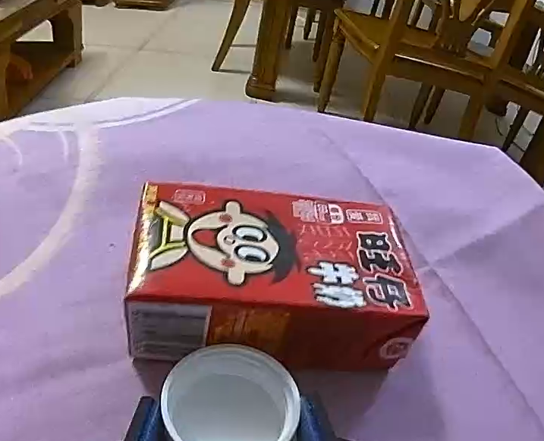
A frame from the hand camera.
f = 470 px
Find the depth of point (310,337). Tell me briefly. 138 mm or so.
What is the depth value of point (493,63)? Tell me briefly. Depth: 1341 mm.
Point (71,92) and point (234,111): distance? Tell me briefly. Close to 1704 mm.
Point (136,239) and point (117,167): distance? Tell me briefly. ~80 mm
